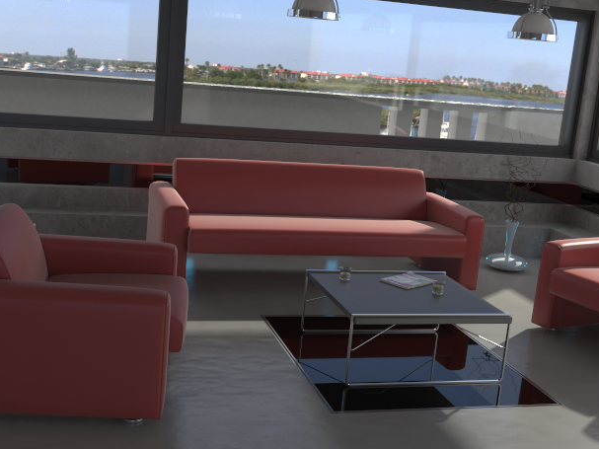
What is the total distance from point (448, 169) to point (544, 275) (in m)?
2.55

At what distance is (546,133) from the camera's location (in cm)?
906

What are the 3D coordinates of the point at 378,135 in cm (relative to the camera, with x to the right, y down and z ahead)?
(77, -86, 850)

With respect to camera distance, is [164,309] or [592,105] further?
[592,105]

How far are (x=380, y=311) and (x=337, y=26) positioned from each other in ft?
12.8

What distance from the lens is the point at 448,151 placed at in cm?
872

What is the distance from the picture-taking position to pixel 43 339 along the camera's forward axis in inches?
163

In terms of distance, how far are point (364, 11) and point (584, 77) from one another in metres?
2.45

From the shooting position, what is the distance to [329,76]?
326 inches

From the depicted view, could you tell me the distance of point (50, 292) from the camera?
4.11 m

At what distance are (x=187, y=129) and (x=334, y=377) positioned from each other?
3.55 meters

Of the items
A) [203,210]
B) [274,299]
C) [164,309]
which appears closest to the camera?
[164,309]

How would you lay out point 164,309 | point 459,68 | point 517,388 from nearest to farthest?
point 164,309, point 517,388, point 459,68

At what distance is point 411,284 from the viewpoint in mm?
5690

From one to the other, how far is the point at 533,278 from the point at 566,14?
9.10ft

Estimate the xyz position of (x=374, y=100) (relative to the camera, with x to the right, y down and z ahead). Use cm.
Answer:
(72, -120, 847)

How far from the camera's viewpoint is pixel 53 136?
7.58 meters

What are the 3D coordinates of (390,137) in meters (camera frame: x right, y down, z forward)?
(0.89, -0.85, 8.55)

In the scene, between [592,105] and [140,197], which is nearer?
[140,197]

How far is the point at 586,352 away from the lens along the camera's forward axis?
6017 millimetres

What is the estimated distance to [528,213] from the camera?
905cm

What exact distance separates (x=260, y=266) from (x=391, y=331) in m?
1.74

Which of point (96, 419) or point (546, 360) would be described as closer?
point (96, 419)
